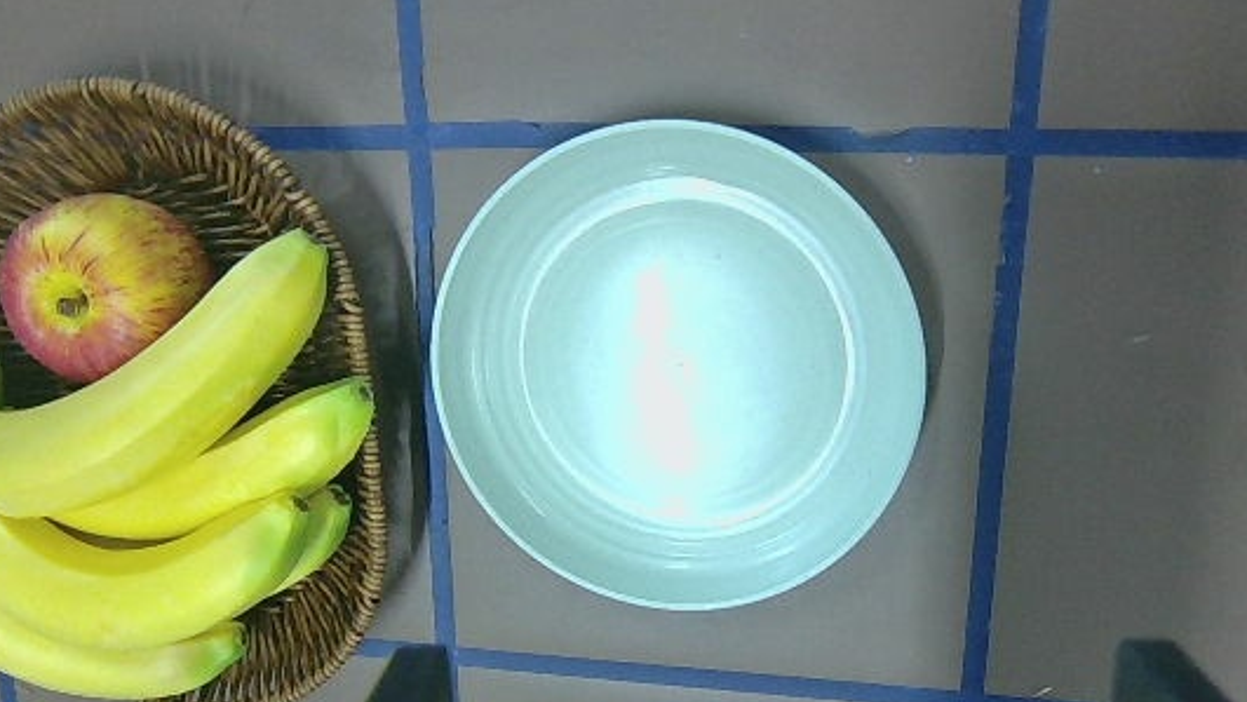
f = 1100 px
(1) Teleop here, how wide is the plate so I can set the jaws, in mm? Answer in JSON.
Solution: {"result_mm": 197}
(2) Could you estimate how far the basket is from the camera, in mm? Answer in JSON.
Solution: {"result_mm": 445}
